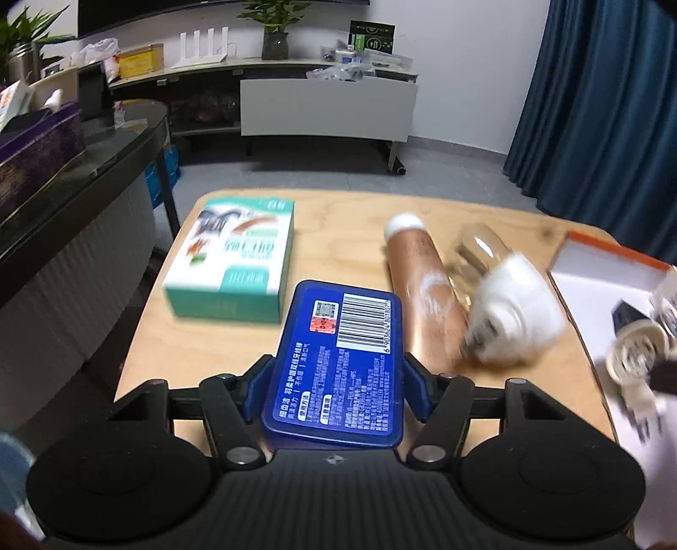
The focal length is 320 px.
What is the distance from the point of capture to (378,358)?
5.13 inches

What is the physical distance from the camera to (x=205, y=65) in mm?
938

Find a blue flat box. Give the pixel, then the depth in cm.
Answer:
(339,364), 12.7 cm

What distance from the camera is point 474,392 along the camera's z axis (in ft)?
0.306

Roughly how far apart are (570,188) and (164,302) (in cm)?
157.8

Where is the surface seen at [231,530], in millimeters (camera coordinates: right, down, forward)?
(-18, 40, 39)

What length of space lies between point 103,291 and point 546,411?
1.369 ft

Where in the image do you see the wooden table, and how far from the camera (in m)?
(339,220), 0.273 m

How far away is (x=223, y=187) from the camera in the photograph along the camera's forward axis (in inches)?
41.83

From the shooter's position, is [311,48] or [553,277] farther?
[311,48]

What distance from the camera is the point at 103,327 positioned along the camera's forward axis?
30.6 cm

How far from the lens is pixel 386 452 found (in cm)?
6.1

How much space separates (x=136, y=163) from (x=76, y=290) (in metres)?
0.153

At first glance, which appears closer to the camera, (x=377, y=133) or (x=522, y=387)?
(x=522, y=387)

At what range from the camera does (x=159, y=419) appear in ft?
0.227

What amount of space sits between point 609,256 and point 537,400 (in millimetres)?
270

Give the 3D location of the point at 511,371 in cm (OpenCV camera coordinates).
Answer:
(10.7, 5.0, 17.4)

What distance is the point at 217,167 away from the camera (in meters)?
1.172

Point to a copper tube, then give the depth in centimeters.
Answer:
(419, 292), 18.7 centimeters

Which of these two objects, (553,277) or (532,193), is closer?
(553,277)
